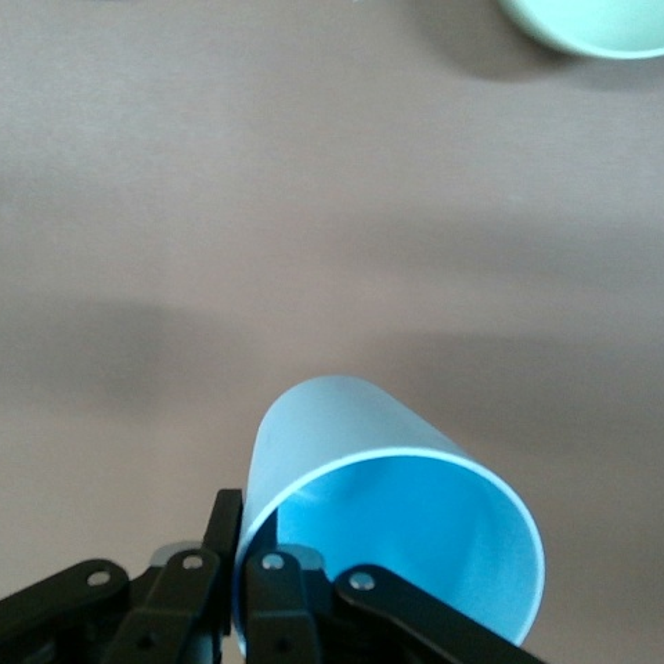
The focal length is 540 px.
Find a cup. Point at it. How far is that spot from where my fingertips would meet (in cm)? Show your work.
Where the fingertips would meet: pixel (245, 540), depth ≈ 16.4 cm
Cup: pixel (365, 484), depth ≈ 21.6 cm
Ahead = object depth - fingertip depth = 21.6 - 16.4 = 5.2 cm
Right of the fingertips ≈ 4.5 cm
Down from the fingertips ≈ -0.3 cm
Distance = √(ahead² + right² + down²) = √(5.2² + 4.5² + (-0.3)²) = 6.9 cm
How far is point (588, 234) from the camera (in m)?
0.307
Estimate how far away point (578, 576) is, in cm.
37.9
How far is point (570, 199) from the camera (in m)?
0.302
